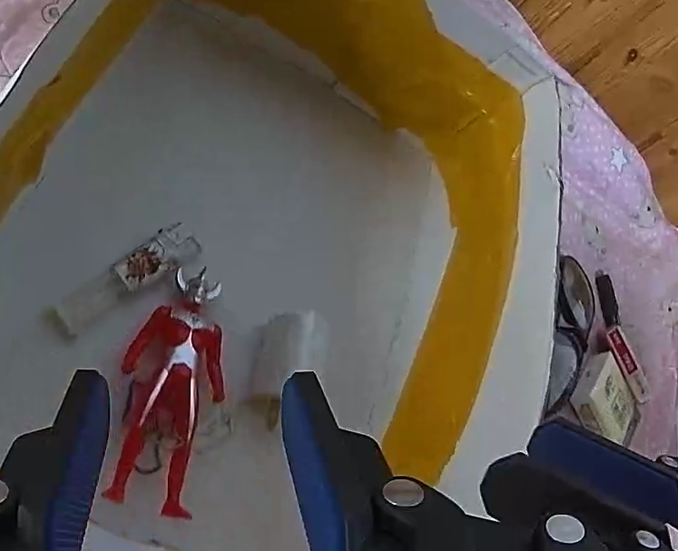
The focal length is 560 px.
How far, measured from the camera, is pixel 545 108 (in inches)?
11.73

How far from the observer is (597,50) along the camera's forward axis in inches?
18.23

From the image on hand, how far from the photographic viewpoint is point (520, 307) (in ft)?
0.811

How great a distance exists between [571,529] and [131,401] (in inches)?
8.10

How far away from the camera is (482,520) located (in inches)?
3.34

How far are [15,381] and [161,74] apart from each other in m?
0.186

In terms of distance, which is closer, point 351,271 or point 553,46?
point 351,271

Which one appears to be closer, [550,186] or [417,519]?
[417,519]

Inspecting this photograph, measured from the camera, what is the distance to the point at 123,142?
0.267 meters

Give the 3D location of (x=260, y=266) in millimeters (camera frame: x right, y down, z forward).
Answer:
(-42, -5, 296)

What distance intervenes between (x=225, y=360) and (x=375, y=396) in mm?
92

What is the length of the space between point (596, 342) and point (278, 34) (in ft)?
1.179

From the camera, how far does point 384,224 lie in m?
0.351

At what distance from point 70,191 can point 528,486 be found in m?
0.233

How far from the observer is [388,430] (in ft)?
0.959

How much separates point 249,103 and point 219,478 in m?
0.213

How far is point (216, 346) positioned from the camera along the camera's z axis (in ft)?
0.844

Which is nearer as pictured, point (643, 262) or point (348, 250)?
point (348, 250)

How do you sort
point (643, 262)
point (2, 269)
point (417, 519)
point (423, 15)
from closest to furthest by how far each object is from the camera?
point (417, 519) < point (2, 269) < point (423, 15) < point (643, 262)

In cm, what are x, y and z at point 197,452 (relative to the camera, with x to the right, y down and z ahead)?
(-6.4, 8.5, 25.0)

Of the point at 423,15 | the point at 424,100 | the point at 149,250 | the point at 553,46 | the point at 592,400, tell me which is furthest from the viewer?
the point at 553,46

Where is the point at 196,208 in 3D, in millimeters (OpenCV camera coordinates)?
(-74, -35, 283)

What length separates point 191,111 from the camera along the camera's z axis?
0.973 feet
